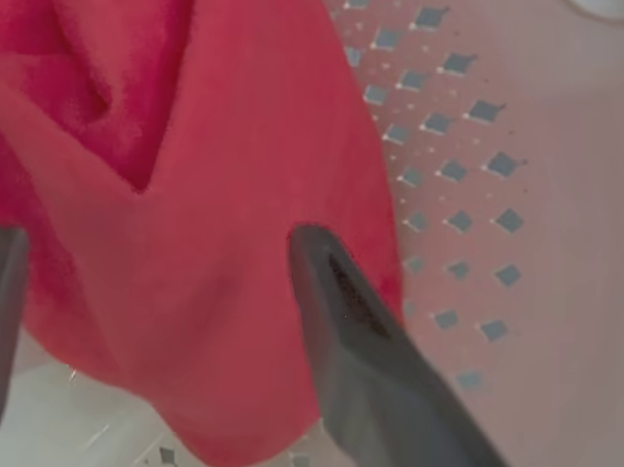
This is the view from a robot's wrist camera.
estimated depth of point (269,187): 5.9 inches
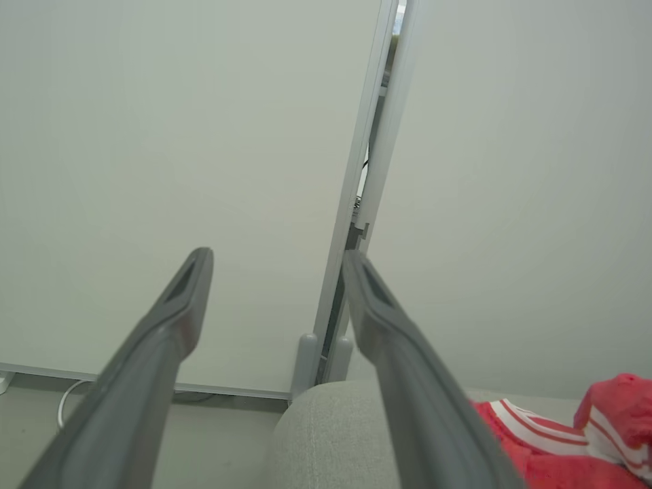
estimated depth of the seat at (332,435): 14.2 inches
